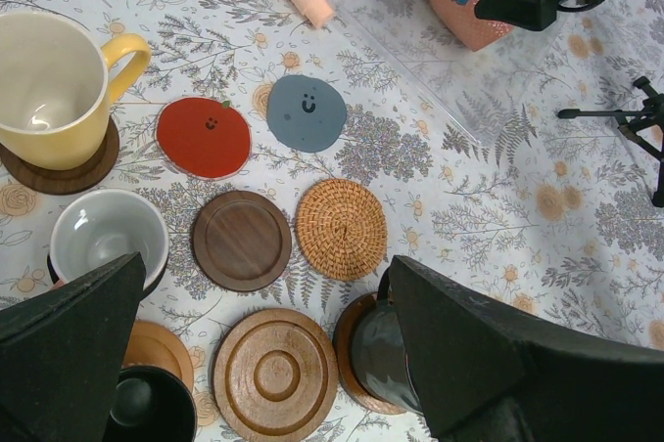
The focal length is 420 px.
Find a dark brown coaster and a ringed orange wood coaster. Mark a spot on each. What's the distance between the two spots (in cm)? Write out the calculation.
Dark brown coaster: at (242, 236), depth ≈ 37.0 cm
Ringed orange wood coaster: at (276, 369), depth ≈ 35.5 cm
Offset across the image ≈ 11.5 cm
Depth offset = 37.0 - 35.5 = 1.5 cm
Distance = √(offset across the image² + depth offset²) = √(11.5² + 1.5²) = 11.6 cm
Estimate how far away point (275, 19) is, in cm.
44.1
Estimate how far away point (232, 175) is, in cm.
38.6
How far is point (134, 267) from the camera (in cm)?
14.0
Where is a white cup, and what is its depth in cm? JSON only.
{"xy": [109, 226], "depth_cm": 31.7}
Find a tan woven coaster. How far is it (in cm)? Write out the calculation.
Pixel: (340, 219)
Opposite edges: (341, 180), (341, 280)
Apparent size = 280 - 180 = 100 px
Real size ≈ 9.7 cm
Depth = focal length · real size / apparent size = 420 · 9.7 / 100 = 40.7 cm
